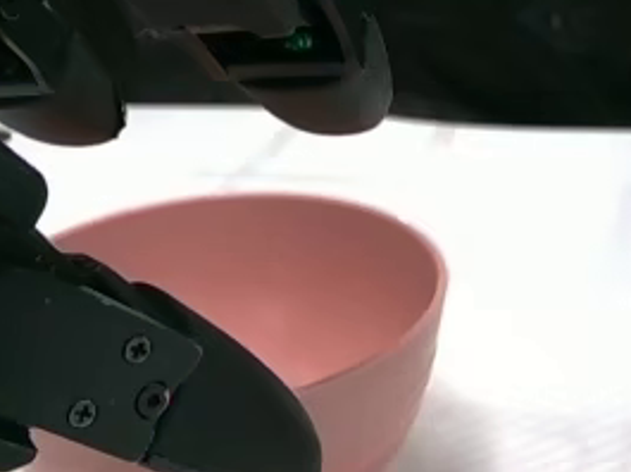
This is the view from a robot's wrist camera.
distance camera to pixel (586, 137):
50.3 cm
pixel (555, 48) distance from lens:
80.2 cm
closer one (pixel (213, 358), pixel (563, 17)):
pixel (213, 358)
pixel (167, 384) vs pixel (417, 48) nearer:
pixel (167, 384)
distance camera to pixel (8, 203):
9.8 cm
